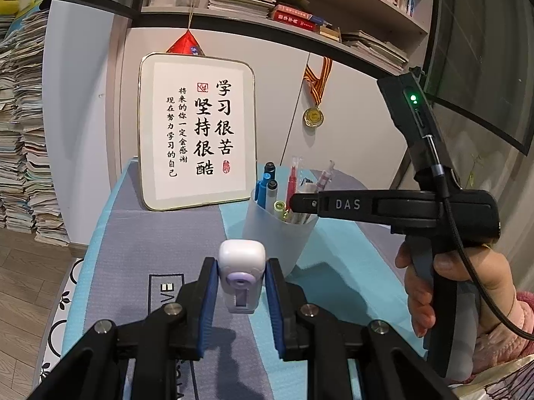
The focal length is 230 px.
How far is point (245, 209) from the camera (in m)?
0.382
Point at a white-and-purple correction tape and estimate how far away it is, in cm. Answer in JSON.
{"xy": [242, 259], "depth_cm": 11.0}
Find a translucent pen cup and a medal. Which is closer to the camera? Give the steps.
Translucent pen cup: pixel (284, 240), depth ≈ 22.2 cm
Medal: pixel (314, 118), depth ≈ 66.4 cm
Comparison: 22.2 < 66.4
Closer to the camera: translucent pen cup
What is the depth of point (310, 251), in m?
0.326
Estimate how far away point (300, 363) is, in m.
0.183
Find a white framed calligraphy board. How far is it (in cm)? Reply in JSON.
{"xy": [195, 109], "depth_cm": 33.0}
